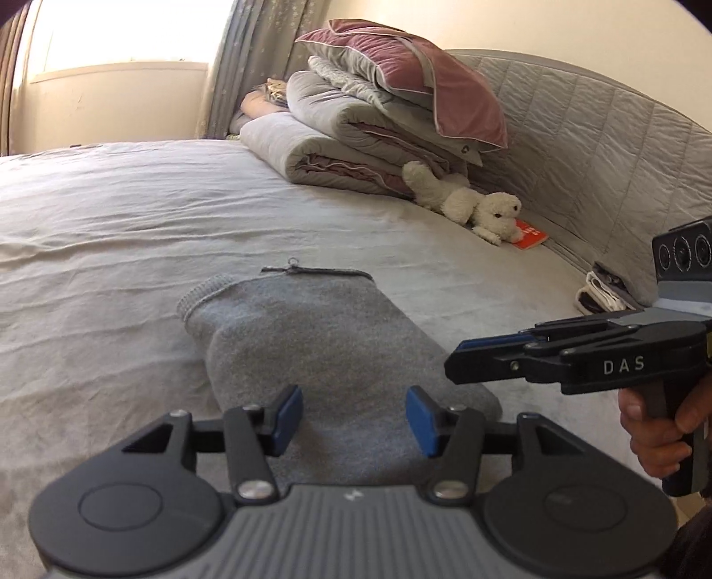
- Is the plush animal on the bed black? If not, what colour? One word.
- White
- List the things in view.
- Bed, grey garment, folded bedding, pillow, plush toy, headboard, curtains, gripper, hand
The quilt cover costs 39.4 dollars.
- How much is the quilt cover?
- 39.4 dollars
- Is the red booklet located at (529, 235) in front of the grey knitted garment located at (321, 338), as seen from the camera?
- No
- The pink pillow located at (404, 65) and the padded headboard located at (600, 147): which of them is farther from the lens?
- The padded headboard
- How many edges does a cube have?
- Twelve edges
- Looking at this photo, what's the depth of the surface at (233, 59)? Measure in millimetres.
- 1638 mm
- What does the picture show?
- A gripper is held over a grey knit item on a bed, with folded bedding, a pillow and a plush toy near the headboard.
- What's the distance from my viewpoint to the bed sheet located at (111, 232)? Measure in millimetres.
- 361 mm
